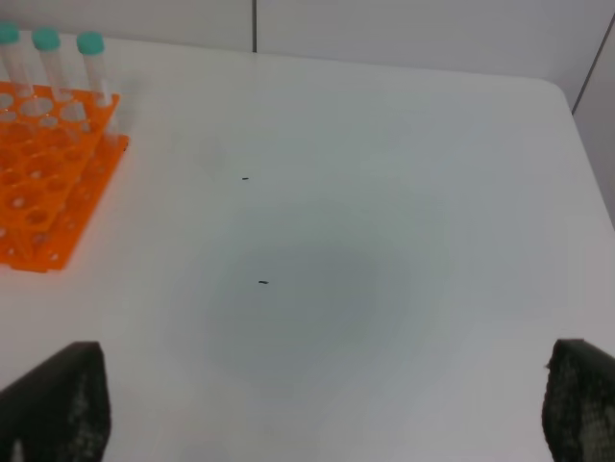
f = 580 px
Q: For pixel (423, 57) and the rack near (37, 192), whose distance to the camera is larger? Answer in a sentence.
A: Between the rack near (37, 192) and pixel (423, 57), the one that lies farther from the camera is pixel (423, 57).
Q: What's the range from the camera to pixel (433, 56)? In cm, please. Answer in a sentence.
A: By my estimate, pixel (433, 56) is 70 cm from the camera.
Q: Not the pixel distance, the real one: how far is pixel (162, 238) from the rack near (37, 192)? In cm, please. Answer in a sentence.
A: distance from pixel (162, 238) to the rack near (37, 192) is roughly 10 cm
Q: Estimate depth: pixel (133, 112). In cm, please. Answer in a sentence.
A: Measured from the camera, pixel (133, 112) is 62 cm away.
